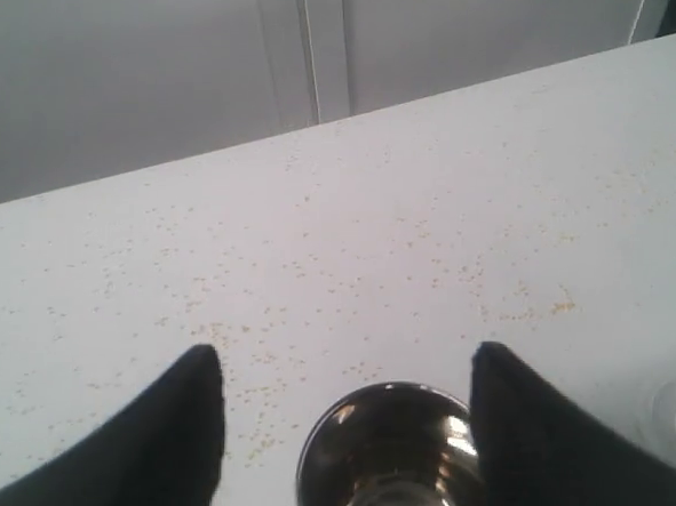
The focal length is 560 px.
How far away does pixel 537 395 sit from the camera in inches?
3.66

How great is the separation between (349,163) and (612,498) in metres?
0.34

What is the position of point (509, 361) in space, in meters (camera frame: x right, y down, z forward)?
(0.032, 0.020, 0.105)

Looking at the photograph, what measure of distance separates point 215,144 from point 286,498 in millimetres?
723

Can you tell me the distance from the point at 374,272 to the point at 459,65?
0.73 m

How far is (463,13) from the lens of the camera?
88.6cm

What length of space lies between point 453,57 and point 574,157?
618 millimetres

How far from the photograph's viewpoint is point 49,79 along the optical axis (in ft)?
2.41

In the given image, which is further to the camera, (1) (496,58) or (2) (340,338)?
(1) (496,58)

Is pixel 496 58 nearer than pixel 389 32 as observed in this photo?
No

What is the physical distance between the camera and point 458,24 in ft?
2.95

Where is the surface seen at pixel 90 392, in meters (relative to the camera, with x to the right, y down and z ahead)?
(-0.125, 0.070, 0.290)

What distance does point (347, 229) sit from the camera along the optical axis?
0.35 meters

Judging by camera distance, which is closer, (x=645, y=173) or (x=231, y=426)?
(x=231, y=426)

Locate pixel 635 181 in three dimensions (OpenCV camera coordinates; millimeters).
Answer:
(190, -46, 362)

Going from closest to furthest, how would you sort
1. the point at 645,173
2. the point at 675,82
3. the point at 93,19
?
the point at 645,173 < the point at 675,82 < the point at 93,19

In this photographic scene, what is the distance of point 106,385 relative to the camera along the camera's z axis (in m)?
0.29

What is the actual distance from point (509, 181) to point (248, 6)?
21.60 inches

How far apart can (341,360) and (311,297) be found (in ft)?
0.14

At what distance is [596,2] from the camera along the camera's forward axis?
0.94 meters

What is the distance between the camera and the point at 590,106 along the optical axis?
418mm

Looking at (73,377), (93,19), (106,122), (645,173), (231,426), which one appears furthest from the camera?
(106,122)

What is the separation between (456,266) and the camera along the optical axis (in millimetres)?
326
